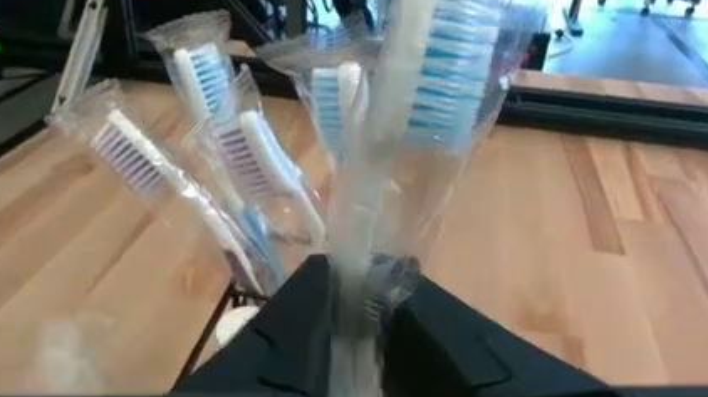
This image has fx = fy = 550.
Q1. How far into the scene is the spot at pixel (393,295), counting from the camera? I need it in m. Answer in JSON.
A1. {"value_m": 0.089}

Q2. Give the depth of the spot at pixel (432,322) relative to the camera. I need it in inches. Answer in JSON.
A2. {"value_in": 3.0}

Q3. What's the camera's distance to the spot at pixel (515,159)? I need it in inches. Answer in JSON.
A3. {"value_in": 20.8}

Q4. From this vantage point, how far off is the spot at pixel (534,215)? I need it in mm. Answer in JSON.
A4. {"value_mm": 452}

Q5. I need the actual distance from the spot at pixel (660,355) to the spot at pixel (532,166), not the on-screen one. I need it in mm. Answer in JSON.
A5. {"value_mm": 219}

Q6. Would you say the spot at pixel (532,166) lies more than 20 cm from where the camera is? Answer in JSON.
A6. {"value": true}

